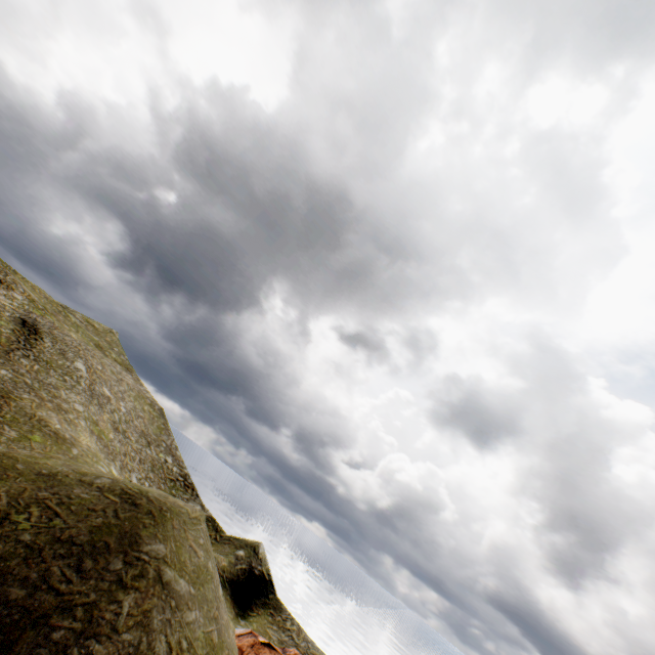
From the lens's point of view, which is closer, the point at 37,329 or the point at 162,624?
the point at 162,624

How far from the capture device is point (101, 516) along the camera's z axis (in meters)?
17.7

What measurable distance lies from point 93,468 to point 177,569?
11253 mm

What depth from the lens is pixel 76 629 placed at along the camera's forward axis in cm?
1303

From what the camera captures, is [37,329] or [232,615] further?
[37,329]

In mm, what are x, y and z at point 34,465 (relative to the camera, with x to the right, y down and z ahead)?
(-18186, 8538, 20312)

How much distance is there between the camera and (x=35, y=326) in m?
39.6

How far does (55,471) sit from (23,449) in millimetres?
4199

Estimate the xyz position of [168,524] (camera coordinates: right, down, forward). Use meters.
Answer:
(-9.51, 11.78, 19.58)

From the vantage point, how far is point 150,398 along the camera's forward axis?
189 ft

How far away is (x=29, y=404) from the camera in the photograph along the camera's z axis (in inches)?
1075

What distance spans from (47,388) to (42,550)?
22.8 meters

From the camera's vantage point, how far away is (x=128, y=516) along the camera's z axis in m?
18.3

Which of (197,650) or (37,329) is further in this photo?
(37,329)

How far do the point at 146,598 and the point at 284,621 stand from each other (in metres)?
24.6

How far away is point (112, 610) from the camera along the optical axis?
46.9 feet

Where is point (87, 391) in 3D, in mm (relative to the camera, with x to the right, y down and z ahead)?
(-27938, 7446, 38125)

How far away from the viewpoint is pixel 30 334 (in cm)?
3734

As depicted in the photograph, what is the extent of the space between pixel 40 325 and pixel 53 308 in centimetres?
1451

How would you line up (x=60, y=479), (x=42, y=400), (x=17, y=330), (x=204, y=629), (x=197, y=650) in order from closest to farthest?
(x=197, y=650)
(x=204, y=629)
(x=60, y=479)
(x=42, y=400)
(x=17, y=330)

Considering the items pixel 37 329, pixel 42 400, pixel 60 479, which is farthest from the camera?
pixel 37 329

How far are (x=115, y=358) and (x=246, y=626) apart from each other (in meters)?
50.7

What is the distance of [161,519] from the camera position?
19344 mm
